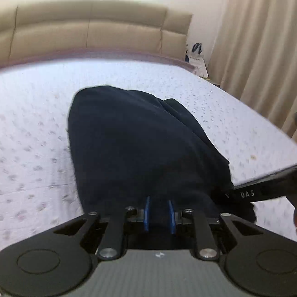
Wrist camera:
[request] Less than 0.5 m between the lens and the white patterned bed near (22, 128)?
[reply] Yes
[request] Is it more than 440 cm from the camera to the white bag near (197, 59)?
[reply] No
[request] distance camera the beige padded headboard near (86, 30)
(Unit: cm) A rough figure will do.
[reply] 108 cm
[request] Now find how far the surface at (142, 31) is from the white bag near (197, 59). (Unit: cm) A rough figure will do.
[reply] 83 cm
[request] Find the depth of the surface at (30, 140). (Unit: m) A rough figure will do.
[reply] 0.30 m
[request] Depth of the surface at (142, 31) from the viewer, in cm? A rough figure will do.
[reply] 127 cm
